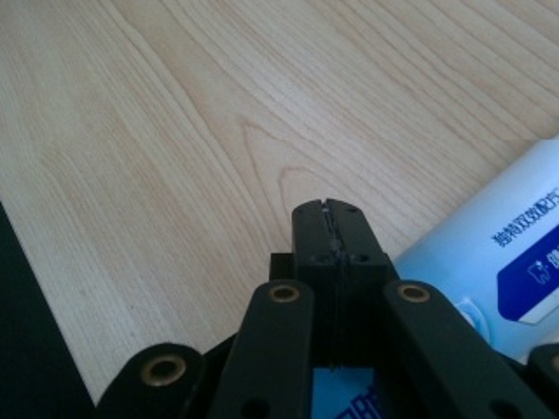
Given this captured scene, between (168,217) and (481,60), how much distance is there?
135 mm

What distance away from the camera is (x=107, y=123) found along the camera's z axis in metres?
0.165

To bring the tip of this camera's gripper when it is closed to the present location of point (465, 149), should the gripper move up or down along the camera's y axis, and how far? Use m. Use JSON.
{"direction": "up", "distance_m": 0.028}

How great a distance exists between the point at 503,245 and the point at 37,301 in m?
0.159

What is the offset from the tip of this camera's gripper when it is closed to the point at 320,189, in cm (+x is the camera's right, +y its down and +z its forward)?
(0.3, -1.4, 2.7)

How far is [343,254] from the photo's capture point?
0.082m

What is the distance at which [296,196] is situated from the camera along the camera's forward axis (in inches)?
5.50

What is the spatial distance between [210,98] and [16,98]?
9.6cm

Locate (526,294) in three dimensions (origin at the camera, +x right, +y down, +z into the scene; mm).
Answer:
(58, 20, 87)

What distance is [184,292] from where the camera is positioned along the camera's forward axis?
0.445 feet

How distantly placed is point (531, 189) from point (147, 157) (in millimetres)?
135

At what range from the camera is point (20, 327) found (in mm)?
143

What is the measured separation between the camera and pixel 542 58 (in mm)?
140

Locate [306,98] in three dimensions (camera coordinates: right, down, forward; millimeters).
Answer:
(11, -45, 152)

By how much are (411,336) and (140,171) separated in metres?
0.128

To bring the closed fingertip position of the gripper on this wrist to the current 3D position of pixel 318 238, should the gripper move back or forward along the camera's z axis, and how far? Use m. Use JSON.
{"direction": "back", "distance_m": 0.024}

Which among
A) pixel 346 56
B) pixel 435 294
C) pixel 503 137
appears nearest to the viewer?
pixel 435 294

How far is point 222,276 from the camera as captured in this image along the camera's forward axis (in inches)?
5.31

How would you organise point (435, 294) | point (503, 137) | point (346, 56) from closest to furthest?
point (435, 294) < point (503, 137) < point (346, 56)

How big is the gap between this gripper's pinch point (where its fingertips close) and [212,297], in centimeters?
4.8

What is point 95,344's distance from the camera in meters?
0.136

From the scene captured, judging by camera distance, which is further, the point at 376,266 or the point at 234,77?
the point at 234,77

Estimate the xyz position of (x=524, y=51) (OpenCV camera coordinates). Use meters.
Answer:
(0.094, -0.061, 0.142)

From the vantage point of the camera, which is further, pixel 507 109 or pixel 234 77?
pixel 234 77

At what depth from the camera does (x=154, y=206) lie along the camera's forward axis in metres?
0.149

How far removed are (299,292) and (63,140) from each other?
0.470ft
